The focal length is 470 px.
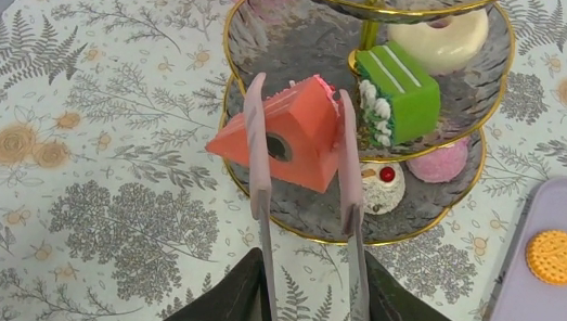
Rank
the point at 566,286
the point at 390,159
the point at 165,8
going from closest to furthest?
the point at 390,159, the point at 566,286, the point at 165,8

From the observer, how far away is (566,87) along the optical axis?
470mm

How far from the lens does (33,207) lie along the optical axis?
43.6 centimetres

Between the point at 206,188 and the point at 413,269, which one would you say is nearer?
the point at 413,269

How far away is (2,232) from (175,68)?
22.3 centimetres

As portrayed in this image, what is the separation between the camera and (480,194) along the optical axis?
419mm

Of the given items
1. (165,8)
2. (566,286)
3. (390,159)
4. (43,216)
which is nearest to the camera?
(390,159)

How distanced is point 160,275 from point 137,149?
12.9 centimetres

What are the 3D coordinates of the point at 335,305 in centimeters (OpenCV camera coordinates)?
(4.3, 12.0, 38.0)

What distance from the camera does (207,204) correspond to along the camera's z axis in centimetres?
42.8

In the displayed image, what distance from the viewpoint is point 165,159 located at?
17.79 inches

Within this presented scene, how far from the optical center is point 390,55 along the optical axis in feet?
1.035

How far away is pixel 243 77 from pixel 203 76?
0.616 feet

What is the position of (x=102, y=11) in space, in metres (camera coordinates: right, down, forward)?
(-0.198, -0.162, 0.543)

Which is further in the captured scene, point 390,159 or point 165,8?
point 165,8

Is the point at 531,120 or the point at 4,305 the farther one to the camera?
the point at 531,120

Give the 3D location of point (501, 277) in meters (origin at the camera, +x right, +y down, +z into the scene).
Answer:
(0.187, 0.100, 0.383)

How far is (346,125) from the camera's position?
16.0cm

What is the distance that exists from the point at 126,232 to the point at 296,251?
0.497ft

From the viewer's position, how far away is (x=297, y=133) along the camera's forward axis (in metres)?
0.168

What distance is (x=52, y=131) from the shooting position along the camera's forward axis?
18.62 inches

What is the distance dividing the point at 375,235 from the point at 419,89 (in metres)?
0.163

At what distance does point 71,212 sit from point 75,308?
0.291ft
